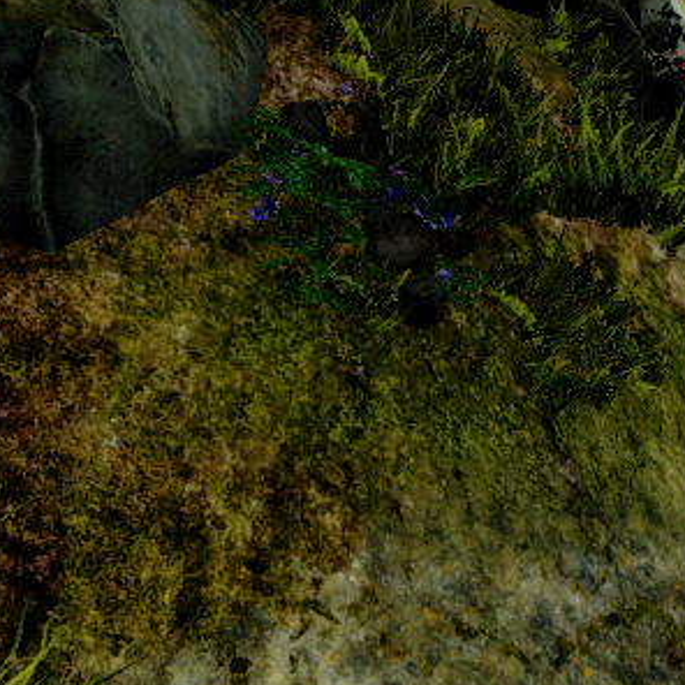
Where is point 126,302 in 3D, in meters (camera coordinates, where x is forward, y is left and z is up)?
(2.86, 0.73, 0.14)

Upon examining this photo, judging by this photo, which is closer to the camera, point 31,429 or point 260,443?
point 31,429

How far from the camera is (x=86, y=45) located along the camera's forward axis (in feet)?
8.63

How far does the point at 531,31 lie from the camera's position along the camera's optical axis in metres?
5.39

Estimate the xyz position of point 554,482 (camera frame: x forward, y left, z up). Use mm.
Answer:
(3154, -951, -626)

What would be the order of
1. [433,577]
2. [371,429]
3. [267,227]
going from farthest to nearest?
[267,227] > [371,429] > [433,577]

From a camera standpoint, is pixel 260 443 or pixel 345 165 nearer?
pixel 260 443

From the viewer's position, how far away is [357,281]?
10.4 ft

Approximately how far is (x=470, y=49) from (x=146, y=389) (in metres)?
3.03

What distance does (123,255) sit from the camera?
299 cm

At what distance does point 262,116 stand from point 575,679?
2.93 metres

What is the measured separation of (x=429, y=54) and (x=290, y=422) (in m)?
2.61

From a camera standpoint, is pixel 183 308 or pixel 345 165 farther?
pixel 345 165

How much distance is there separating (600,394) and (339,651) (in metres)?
1.88

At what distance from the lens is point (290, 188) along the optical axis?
10.6 feet

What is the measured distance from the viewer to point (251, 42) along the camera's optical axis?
158 inches

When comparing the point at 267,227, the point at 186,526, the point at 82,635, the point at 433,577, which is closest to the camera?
the point at 82,635

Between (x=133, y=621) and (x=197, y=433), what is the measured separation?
65cm

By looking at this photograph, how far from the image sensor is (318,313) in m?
3.18

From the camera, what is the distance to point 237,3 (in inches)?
171

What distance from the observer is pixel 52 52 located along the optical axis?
255 cm

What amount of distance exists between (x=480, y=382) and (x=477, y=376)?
0.04 metres

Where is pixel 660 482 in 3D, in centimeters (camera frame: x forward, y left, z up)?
(346, -160, -71)
